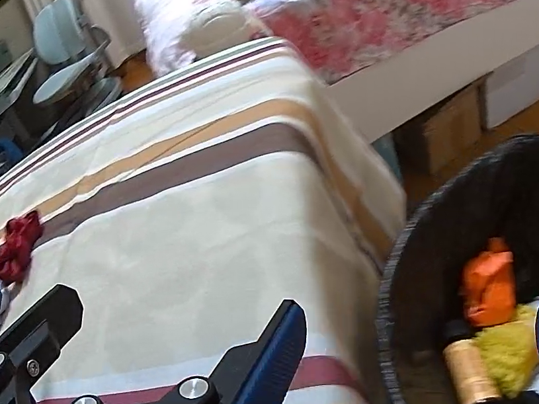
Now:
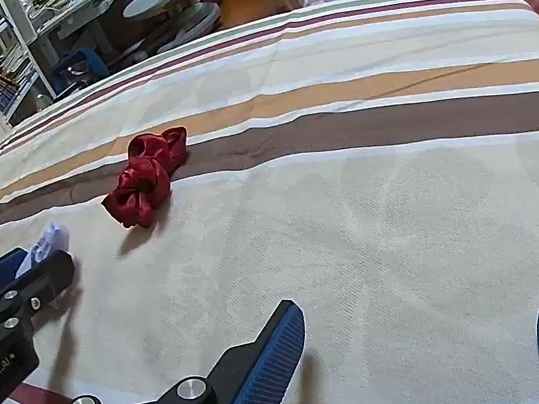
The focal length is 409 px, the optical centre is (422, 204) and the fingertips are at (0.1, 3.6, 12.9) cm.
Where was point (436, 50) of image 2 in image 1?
[195, 115]
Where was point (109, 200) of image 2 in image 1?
out of view
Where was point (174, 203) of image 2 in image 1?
[32, 265]
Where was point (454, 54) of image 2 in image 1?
[205, 115]
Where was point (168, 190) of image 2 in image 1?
[29, 256]
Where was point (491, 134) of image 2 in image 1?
[206, 175]
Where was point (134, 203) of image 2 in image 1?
[8, 268]
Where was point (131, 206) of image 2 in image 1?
[6, 270]
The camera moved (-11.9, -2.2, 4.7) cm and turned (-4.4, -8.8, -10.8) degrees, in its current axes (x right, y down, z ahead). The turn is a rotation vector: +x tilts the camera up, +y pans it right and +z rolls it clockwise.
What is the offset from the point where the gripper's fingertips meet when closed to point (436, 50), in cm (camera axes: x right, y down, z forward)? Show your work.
In image 1: (195, 115)
Lens distortion: too large to triangulate
Estimated depth: about 23.4 cm
Right of the camera: about 0.9 cm
Down from the camera: about -9.3 cm
From the fingertips = (right, down, depth) - fingertips = (0.9, -9.3, 23.4) - (0.1, 3.6, 12.9) = (0.8, -12.9, 10.5) cm
Between the fingers? no
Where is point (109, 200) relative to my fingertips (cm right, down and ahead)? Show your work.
In image 1: out of view, so can't triangulate
Estimated depth: about 15.6 cm
Right of the camera: about -15.3 cm
Down from the camera: about -0.2 cm
From the fingertips = (right, down, depth) - fingertips = (-15.3, -0.2, 15.6) - (0.1, 3.6, 12.9) = (-15.4, -3.8, 2.7) cm
Between the fingers? no
